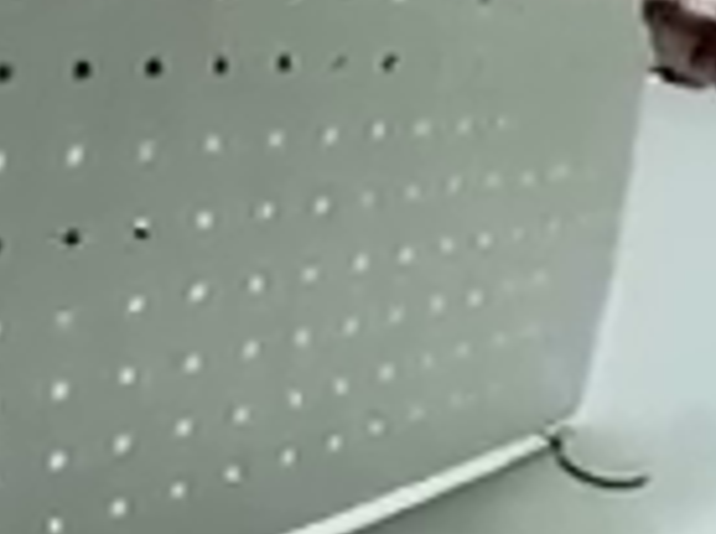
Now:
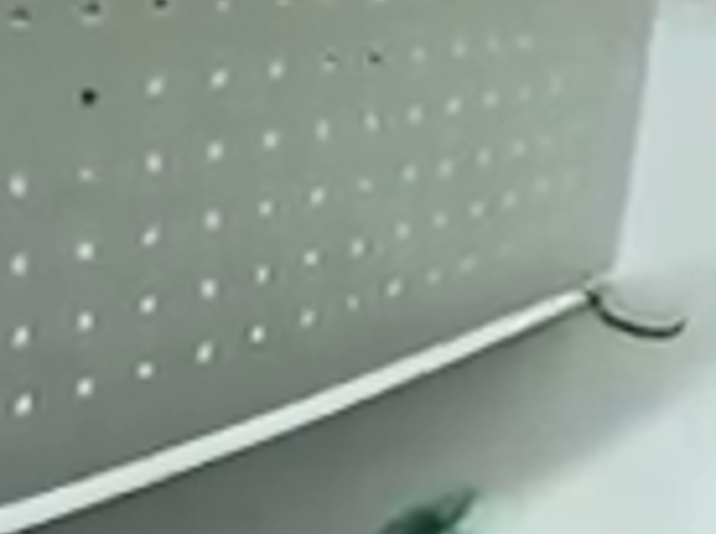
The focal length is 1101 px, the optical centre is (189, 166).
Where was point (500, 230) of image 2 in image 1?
[459, 379]
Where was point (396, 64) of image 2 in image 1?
[342, 211]
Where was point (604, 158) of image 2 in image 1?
[573, 300]
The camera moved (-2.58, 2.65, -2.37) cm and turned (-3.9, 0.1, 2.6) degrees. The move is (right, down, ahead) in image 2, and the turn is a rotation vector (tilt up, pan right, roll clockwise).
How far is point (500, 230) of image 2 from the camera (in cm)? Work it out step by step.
Same point in image 1: (459, 379)
Lens distortion: too large to triangulate
Depth ≈ 50.6 cm
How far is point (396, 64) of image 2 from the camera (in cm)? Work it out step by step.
Same point in image 1: (342, 211)
Lens distortion: small
Corrected for the turn = (342, 211) rotated by (3.9, -0.1, -2.6) degrees = (340, 129)
Parallax in y = 129 - 64 = 65 px
Pixels from centre = 129 - 166 = -37 px
Depth = (focal length × move down - pixels from centre × move ahead) / parallax = (1101 × 2.65 - (-37) × (-2.37)) / 65 = (2917.65 - 87.69) / 65 = 2829.96 / 65 = 43.5 cm
